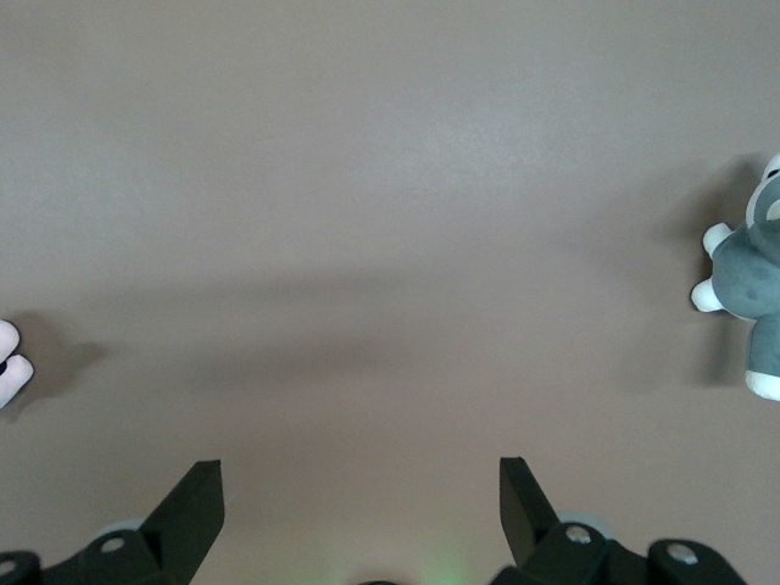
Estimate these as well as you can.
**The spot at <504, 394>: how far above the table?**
0mm.

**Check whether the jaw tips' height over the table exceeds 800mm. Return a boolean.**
False.

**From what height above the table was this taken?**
604mm.

